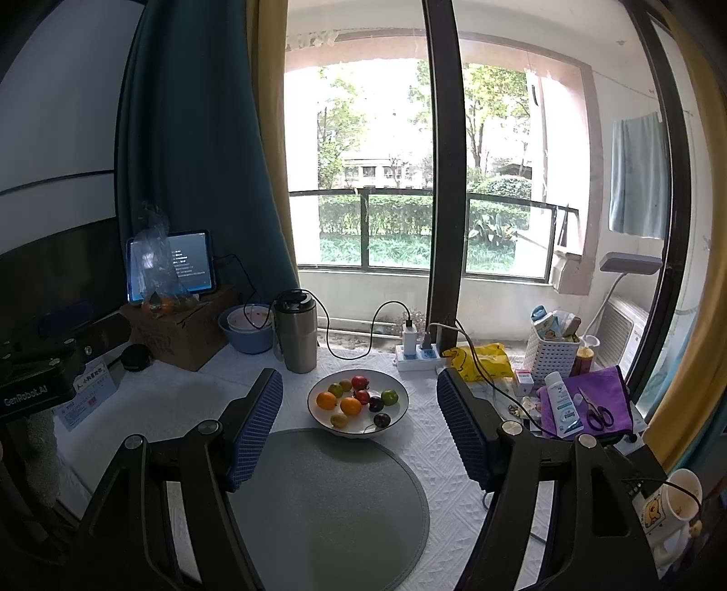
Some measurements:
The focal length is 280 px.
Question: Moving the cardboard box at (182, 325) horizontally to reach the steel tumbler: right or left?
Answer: Right

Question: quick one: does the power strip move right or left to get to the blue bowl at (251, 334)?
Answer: Left

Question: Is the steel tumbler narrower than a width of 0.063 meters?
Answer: No

